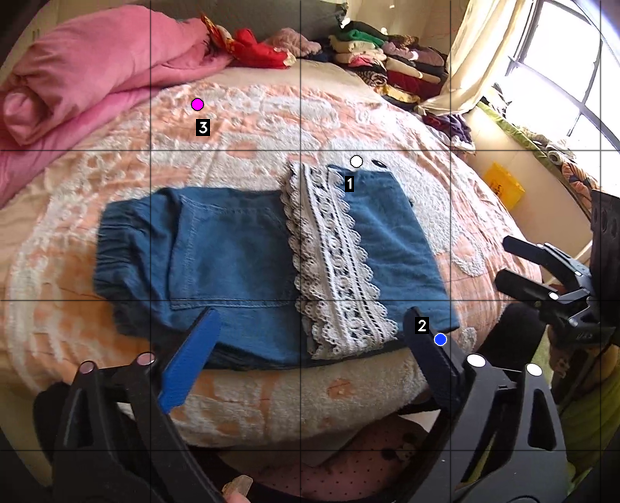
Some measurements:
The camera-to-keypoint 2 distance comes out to 0.079 m.
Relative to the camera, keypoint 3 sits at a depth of 0.406 m.
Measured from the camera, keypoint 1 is 0.385 m away.
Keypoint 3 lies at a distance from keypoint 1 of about 0.361 m.
